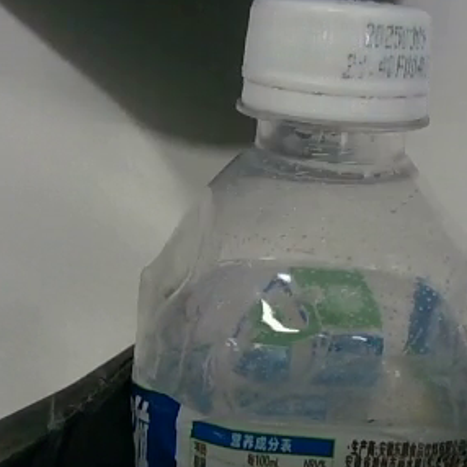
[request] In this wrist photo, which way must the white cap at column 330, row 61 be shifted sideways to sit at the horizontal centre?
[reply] Left.
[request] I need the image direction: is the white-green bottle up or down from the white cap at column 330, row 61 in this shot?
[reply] Down.
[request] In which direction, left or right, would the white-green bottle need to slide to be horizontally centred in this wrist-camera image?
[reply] Left.
